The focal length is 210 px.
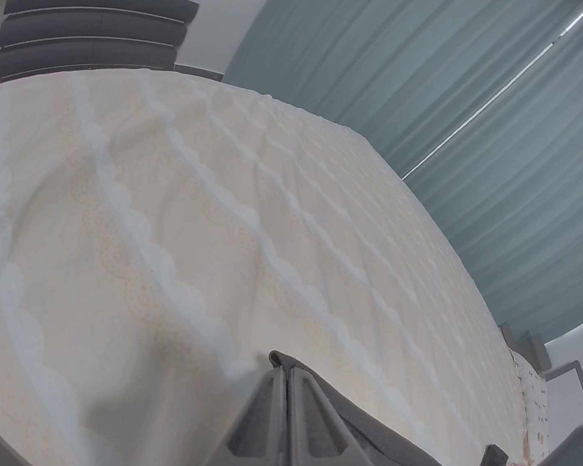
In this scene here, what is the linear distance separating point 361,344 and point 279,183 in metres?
0.178

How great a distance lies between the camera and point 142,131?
161 millimetres

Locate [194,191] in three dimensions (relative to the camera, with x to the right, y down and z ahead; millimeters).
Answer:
(-74, -33, 157)

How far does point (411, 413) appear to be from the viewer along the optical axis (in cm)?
13.8

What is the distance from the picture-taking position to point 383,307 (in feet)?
0.681

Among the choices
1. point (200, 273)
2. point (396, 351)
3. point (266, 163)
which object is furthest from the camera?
point (266, 163)

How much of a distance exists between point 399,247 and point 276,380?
0.336m

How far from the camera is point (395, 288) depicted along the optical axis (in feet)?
0.811

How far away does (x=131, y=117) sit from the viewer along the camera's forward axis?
16.1 cm

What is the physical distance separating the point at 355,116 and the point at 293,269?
1.394m

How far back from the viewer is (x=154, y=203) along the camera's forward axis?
129 mm

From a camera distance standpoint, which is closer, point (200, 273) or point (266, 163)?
point (200, 273)

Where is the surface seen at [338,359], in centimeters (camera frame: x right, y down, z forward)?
(3.5, 8.9, 13.4)

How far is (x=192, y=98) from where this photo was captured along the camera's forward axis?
9.52 inches

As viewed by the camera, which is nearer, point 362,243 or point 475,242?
point 362,243

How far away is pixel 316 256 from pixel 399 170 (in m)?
1.254

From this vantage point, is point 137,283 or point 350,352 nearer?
point 137,283

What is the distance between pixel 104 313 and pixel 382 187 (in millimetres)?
604

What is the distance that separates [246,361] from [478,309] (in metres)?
0.872

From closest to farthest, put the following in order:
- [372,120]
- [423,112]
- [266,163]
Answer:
[266,163], [423,112], [372,120]

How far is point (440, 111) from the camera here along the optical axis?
3.226 ft

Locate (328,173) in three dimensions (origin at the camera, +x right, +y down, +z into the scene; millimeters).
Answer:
(60, -98, 349)

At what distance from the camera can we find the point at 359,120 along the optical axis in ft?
4.123
